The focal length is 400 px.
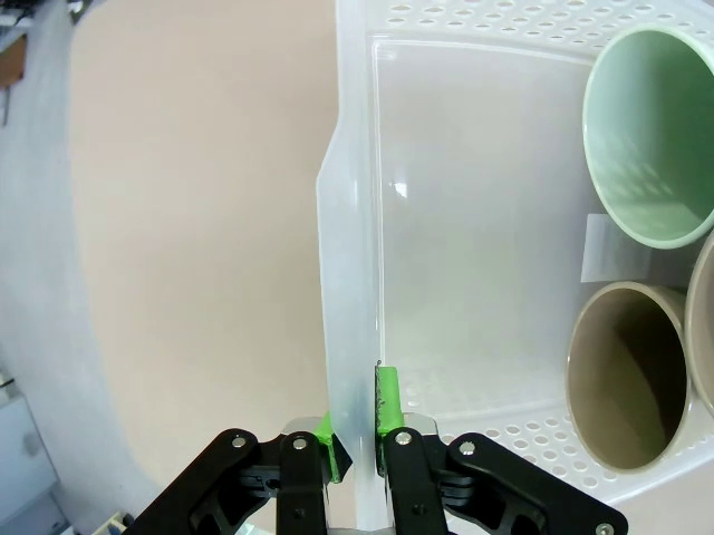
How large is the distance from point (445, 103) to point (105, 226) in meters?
0.338

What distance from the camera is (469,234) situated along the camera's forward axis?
0.245m

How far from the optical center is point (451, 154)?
232 millimetres

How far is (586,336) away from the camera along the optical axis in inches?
7.42

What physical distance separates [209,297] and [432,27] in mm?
267

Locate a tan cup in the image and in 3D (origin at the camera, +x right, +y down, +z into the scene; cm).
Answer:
[625, 373], at (14.9, 5.6, 18.4)

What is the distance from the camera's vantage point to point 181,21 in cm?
26.8

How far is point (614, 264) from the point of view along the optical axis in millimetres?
231

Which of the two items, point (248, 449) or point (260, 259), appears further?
point (260, 259)

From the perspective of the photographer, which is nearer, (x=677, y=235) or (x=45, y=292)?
(x=677, y=235)

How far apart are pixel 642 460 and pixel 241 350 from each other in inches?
11.85

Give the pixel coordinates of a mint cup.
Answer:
(653, 138)

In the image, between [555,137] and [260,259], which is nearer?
[555,137]

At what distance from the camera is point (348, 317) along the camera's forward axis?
4.36 inches

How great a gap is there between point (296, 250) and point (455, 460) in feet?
0.709

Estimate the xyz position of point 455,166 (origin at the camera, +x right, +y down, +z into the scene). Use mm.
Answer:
(60, -64, 234)

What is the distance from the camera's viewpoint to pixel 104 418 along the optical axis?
6.425ft

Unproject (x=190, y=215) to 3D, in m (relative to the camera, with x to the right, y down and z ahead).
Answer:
(-0.137, -0.048, 0.313)

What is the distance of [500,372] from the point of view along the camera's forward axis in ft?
0.865
